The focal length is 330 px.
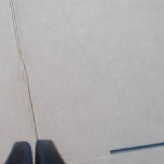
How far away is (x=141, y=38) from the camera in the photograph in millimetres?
330

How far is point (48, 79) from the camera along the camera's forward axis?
0.969 ft

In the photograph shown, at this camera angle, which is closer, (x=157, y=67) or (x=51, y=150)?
(x=51, y=150)

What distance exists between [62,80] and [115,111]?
0.053 metres

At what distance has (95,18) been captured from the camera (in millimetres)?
332

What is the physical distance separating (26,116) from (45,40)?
0.253 ft

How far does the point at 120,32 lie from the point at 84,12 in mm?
39

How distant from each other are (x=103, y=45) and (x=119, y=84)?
0.042 meters

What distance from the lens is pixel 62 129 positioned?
0.912 ft

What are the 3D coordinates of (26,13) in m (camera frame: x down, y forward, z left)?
(-0.067, 0.321, 0.054)

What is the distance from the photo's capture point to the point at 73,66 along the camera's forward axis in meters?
0.305

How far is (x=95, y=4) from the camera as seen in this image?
0.339m

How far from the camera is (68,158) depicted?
26.9 centimetres

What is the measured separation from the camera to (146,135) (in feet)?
0.947

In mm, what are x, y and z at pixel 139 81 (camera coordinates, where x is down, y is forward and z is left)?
(-1, 309, -50)

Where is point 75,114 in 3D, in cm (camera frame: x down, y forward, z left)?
(2.7, 28.6, 0.6)

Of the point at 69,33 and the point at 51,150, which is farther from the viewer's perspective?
the point at 69,33

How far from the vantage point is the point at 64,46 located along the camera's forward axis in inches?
12.30

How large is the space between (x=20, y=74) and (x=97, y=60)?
0.072 m

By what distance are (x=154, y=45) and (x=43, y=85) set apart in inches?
4.44
